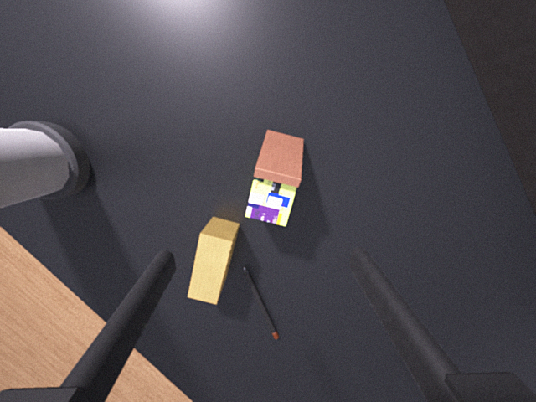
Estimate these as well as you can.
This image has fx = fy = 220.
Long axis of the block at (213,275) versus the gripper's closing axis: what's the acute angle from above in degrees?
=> ~75 deg
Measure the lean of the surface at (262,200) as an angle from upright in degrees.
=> ~90 deg
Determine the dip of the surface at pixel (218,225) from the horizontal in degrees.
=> ~90 deg
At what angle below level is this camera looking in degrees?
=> ~73 deg
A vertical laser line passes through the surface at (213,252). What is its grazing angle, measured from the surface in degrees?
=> ~90 deg
